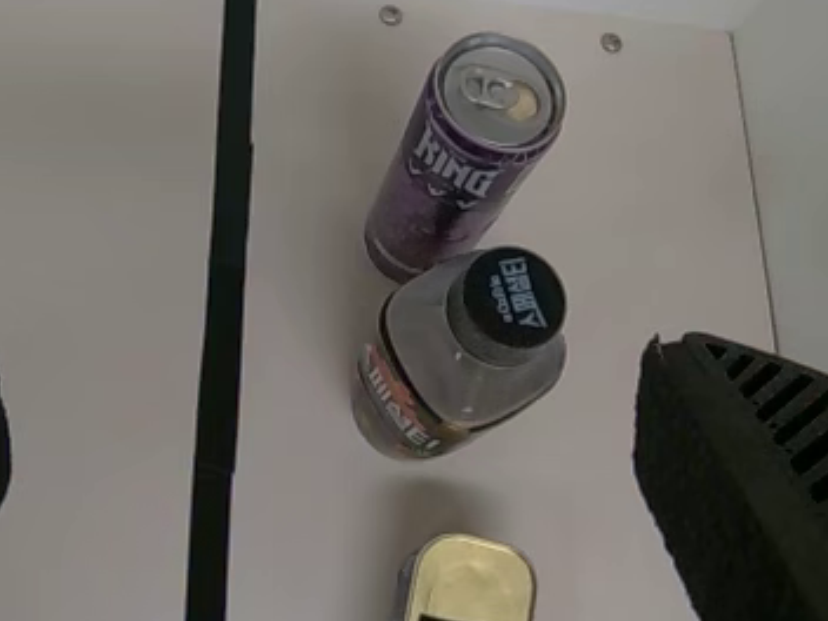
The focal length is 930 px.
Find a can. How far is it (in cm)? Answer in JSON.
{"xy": [488, 116], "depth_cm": 36.3}
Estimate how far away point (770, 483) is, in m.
0.082
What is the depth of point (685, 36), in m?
0.592
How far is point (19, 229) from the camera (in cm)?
46.4
